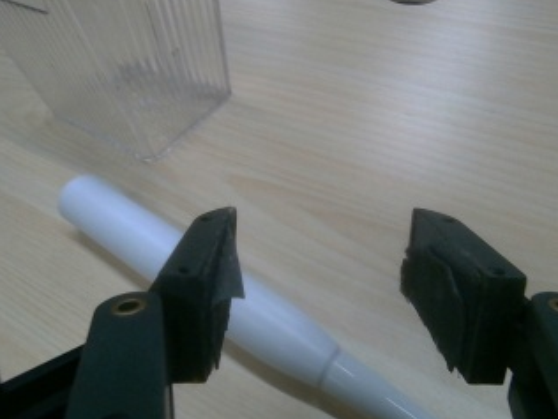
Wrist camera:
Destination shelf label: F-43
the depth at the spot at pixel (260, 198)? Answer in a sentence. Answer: The depth is 202 mm.
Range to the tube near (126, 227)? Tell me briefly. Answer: Estimated at 172 mm.
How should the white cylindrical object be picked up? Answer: Line the fingers up across its narrow width and close gently, since it is smooth and could roll.
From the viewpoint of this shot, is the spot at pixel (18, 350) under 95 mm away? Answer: nope
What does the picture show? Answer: A black two-fingered gripper is open above a white, pen-like object, with a clear ribbed plastic container behind it on a wooden-looking surface.
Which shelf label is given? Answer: F-43
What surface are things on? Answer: They are on a light surface with a wood-grain look.
